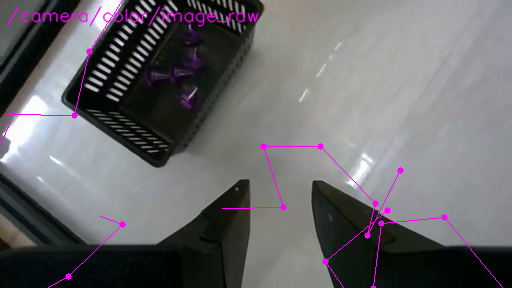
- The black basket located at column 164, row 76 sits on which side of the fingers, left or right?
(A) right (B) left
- B
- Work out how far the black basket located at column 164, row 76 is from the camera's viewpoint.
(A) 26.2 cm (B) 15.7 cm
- A
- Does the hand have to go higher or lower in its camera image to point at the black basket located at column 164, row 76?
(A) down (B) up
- B
